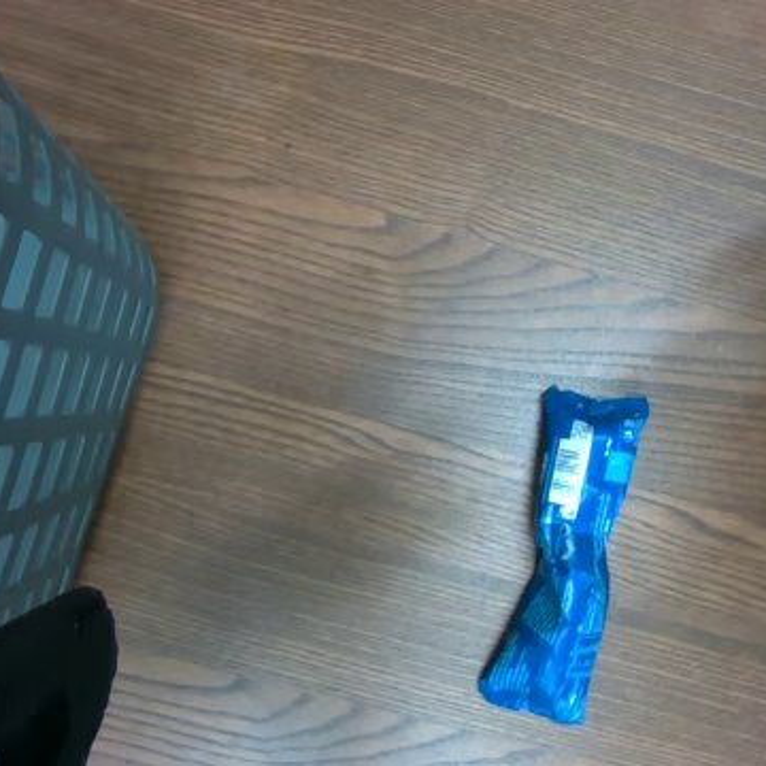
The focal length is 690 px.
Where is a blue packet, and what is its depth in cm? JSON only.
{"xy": [539, 671], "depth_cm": 38.2}
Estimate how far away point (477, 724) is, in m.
0.406
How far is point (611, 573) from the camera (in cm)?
41.7
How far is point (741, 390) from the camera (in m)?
0.429
